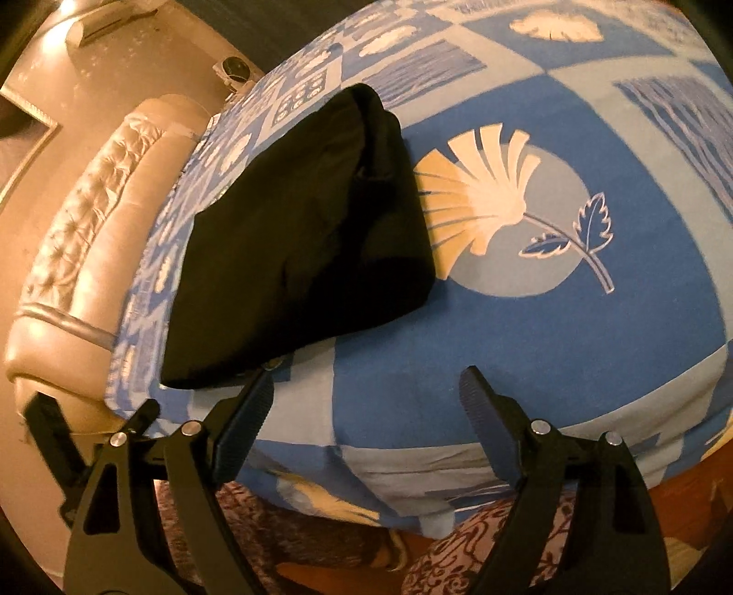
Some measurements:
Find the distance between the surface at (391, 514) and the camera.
approx. 6.8 in
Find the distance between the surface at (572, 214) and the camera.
approx. 4.7 in
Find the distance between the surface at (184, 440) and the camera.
approx. 2.5 in
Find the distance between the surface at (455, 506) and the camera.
approx. 6.4 in
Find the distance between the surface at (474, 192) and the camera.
approx. 6.4 in
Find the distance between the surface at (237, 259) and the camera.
approx. 7.9 in
